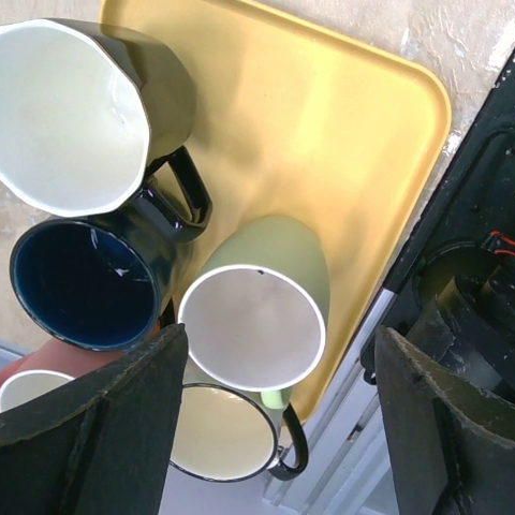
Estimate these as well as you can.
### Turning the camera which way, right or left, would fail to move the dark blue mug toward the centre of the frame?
right

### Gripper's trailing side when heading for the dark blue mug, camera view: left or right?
right

